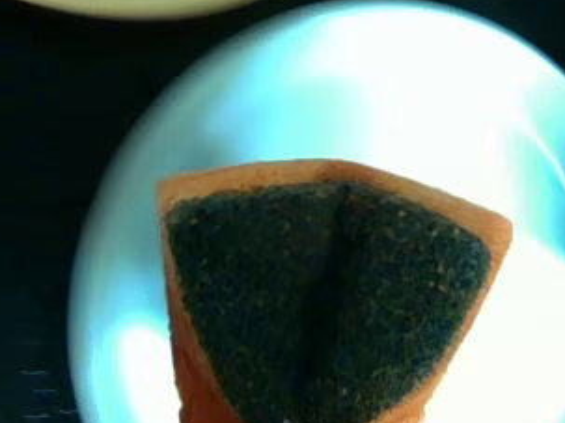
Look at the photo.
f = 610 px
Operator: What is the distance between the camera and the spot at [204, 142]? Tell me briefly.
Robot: About 18 cm from the camera.
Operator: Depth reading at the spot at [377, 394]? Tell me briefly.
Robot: Approximately 8 cm.
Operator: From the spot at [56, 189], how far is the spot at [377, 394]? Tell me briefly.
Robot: Best guess: 12 cm.
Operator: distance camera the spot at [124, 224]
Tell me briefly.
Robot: Roughly 18 cm from the viewpoint.
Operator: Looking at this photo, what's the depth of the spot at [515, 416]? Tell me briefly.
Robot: Depth: 21 cm.
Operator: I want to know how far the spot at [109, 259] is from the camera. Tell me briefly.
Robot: Looks like 17 cm.
